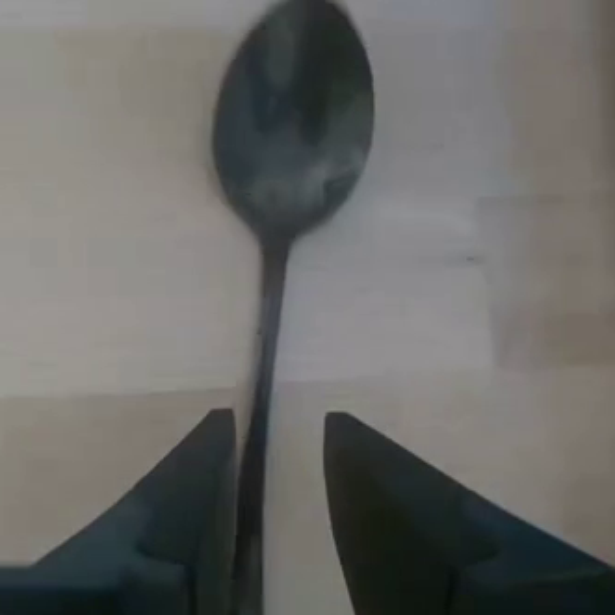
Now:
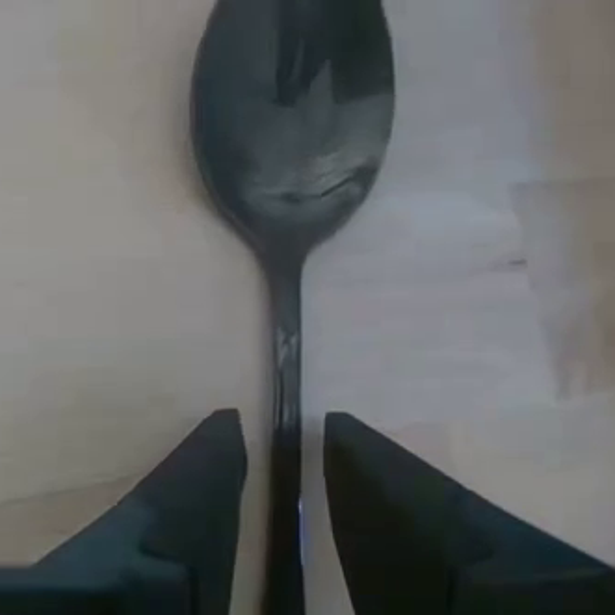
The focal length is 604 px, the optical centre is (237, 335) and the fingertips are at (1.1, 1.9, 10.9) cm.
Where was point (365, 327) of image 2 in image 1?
[344, 300]
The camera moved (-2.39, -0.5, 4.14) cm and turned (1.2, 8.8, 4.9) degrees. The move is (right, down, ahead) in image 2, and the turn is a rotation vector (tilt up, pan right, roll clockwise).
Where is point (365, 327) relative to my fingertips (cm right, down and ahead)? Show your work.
Same point in image 1: (344, 300)
Lens distortion: small
Corrected for the turn = (344, 300) rotated by (-1.2, -8.8, -4.9) degrees = (247, 308)
Shift in x = 247 − 365 = -118 px
Pixels from centre = 247 − 237 = 10 px
Depth = (focal length × move right − pixels from centre × move ahead) ÷ shift = (604 × (-2.39) − 10 × 4.14) ÷ (-118) = (-1443.56 − 41.4) ÷ (-118) = -1484.96 ÷ (-118) = 12.6 cm
Right of the camera = (x − centre x) × depth ÷ focal length = (365 − 237) × 12.6 ÷ 604 = 2.7 cm
Down from the camera = (y − centre y) × depth ÷ focal length = (327 − 335) × 12.6 ÷ 604 = -0.2 cm
From the fingertips = (right, down, depth) − fingertips = (2.7, -0.2, 12.6) − (1.1, 1.9, 10.9) = (1.6, -2.1, 1.7) cm
Would closing now pinch that exact spot? no
